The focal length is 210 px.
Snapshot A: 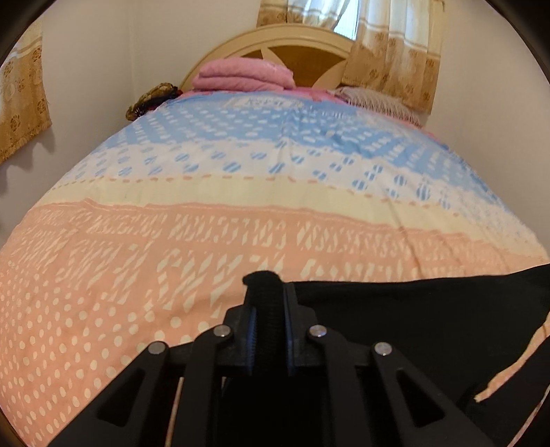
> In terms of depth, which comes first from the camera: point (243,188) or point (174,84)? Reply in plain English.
Point (243,188) is closer.
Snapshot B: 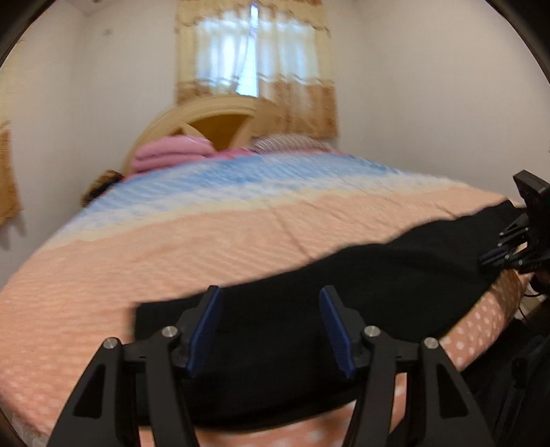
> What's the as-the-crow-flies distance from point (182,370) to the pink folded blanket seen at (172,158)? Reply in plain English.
It's about 1505 mm.
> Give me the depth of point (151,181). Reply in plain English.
885 mm.
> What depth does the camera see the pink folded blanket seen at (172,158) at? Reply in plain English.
Roughly 1305 mm from the viewpoint.
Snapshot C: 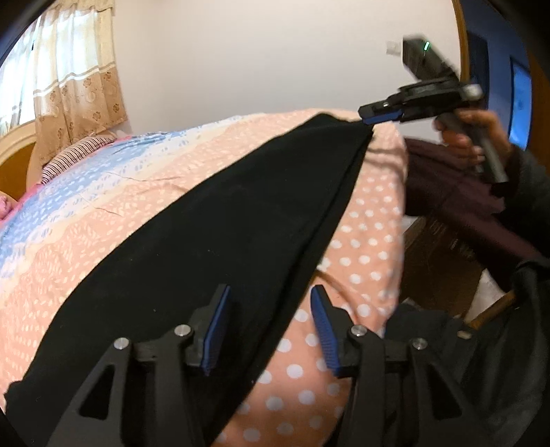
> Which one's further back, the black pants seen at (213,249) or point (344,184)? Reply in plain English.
That would be point (344,184).
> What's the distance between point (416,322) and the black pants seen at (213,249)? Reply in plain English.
Best guess: 236 mm.
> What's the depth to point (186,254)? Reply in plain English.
149 mm from the camera.
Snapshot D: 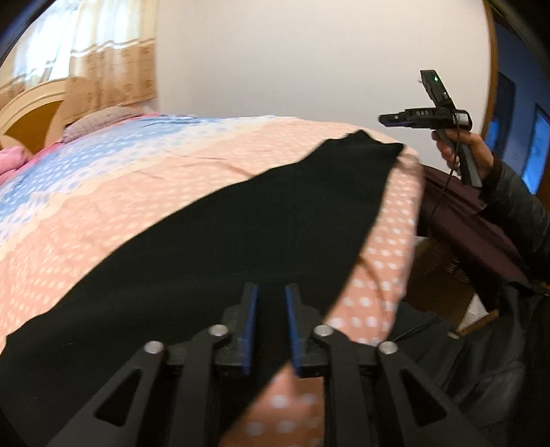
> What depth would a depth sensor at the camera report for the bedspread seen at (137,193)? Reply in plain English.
263 mm.
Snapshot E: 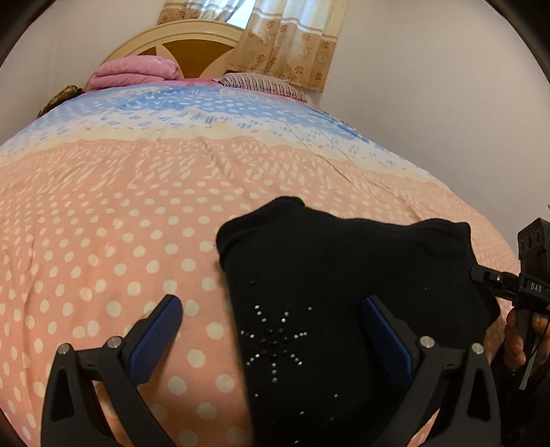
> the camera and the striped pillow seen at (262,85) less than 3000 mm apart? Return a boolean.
true
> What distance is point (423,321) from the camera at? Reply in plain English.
Around 105 mm.
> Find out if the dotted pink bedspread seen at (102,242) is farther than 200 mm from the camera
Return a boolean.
false
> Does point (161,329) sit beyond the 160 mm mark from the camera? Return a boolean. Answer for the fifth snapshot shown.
false
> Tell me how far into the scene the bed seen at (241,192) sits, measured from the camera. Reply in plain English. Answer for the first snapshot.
281 mm.
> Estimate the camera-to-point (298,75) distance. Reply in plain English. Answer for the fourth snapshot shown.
1212 mm or so.
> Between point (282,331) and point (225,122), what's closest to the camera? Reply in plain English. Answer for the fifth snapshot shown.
Point (282,331) sits closer.
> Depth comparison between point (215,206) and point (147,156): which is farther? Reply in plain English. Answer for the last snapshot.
That's point (147,156).
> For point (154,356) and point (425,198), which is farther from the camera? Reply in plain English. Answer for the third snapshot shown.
It's point (425,198).
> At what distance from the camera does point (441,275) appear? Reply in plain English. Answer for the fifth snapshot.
It's 133 mm away.
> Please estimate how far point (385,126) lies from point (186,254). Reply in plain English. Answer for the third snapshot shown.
Straight line: 470 mm.
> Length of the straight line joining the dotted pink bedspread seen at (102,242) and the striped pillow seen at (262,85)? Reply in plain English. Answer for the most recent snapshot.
Close to 1520 mm.
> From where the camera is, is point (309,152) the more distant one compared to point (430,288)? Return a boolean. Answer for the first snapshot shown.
true
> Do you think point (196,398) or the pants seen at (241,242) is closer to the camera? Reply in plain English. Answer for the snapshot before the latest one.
It looks like point (196,398) is nearer.
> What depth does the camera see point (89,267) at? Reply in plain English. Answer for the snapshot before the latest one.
I'd estimate 141 mm.
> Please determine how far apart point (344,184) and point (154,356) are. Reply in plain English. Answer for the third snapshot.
Looks like 243 mm.
